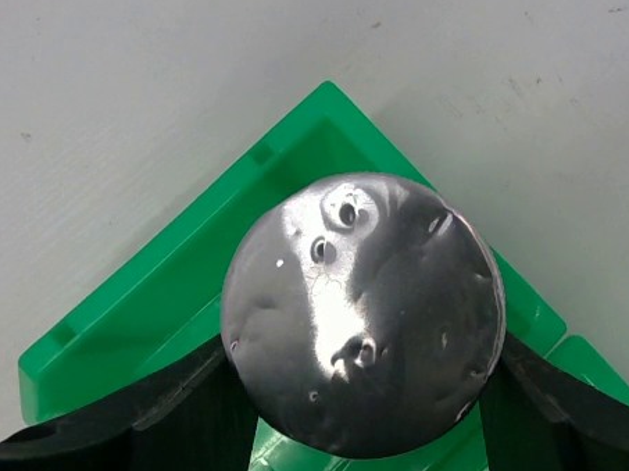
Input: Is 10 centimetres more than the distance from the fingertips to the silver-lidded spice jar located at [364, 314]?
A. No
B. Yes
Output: B
